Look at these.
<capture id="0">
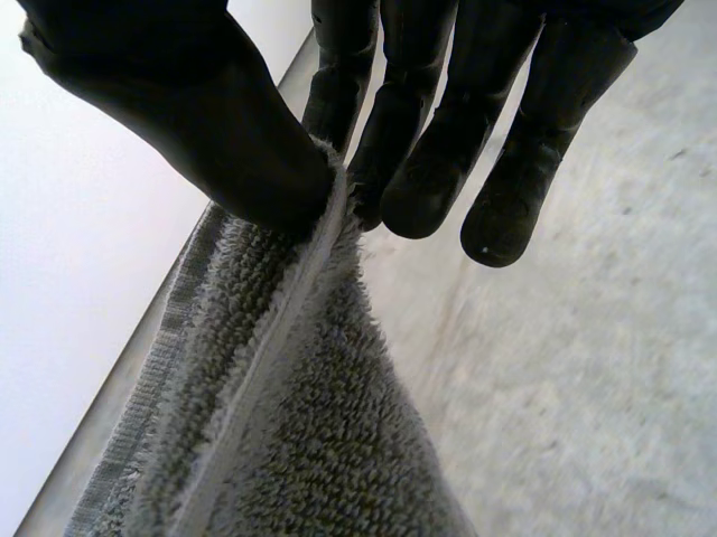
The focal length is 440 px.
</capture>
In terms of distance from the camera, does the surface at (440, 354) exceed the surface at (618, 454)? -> yes
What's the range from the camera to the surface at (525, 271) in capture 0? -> The camera is 70.3 cm from the surface at (525, 271) in capture 0.
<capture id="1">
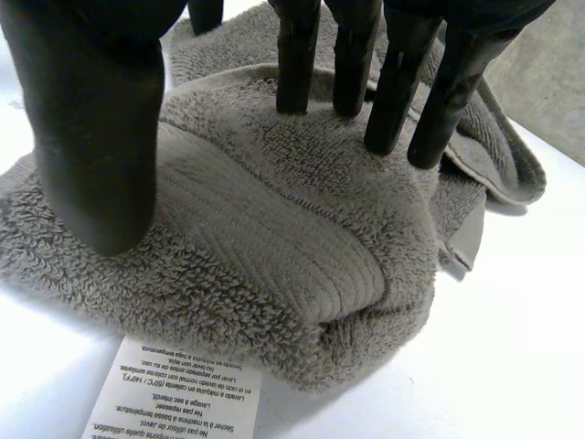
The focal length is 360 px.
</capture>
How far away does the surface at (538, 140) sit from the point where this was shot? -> Close to 61.9 cm.
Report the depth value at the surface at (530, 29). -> Roughly 60.3 cm from the viewpoint.
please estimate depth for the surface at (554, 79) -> I'd estimate 59.6 cm.
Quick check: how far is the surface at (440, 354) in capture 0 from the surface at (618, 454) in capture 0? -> Roughly 25.9 cm in a straight line.
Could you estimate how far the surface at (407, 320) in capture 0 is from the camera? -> Approximately 72.8 cm.
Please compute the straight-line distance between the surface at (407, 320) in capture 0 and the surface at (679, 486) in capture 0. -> Estimated: 40.4 cm.
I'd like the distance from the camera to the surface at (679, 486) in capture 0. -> 52.5 cm.
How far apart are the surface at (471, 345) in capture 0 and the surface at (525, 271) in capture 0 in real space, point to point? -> It's about 14.9 cm.
